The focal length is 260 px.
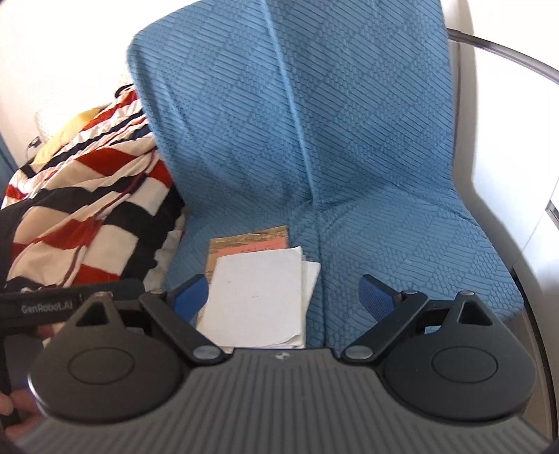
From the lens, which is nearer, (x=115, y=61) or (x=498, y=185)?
(x=498, y=185)

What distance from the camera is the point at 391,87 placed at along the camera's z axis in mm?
420

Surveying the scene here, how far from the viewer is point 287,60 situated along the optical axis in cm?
39.9

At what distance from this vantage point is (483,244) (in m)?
0.419

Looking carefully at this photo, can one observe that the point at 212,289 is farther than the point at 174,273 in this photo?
No

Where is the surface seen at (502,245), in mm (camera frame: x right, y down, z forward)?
(519, 65, 447)

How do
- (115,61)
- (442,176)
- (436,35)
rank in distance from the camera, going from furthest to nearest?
1. (115,61)
2. (442,176)
3. (436,35)

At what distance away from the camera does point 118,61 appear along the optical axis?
1122 mm

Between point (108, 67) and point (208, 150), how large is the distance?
134.5 cm

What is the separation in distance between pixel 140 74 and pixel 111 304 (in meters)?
0.596

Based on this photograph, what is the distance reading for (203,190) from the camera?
0.646 metres

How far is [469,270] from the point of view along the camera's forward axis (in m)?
0.390

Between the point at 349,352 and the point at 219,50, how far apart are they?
0.544 meters

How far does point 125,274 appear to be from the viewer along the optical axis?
0.458 m

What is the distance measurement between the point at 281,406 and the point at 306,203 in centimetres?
58.5

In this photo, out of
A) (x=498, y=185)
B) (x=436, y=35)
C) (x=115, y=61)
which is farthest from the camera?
(x=115, y=61)

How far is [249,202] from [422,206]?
420 mm

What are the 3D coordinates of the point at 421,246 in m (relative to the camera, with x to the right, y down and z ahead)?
(0.278, 0.057, 0.467)

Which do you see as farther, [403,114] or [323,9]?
[403,114]

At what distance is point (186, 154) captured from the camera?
587 mm

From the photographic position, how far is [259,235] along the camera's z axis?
587 millimetres

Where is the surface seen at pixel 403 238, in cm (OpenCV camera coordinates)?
(24.7, 4.3, 49.2)

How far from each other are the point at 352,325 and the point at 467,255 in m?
0.275
